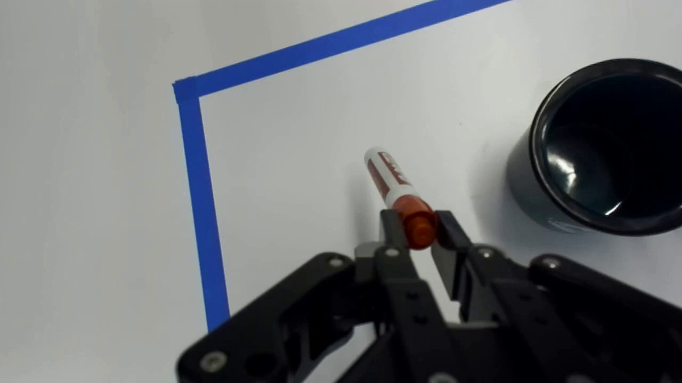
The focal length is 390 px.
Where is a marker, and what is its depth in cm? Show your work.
Location: (401, 198)
Endpoints: (386, 205), (414, 188)
Size in pixels = √((414 - 386)² + (205 - 188)²) = 33 px
Physical size ≈ 1.6 cm
Distance from the camera = focal length · physical size / size in pixels = 390 · 1.6 / 33 = 18.9 cm
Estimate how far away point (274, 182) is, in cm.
36.3
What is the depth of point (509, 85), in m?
0.330
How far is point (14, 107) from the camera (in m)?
0.450
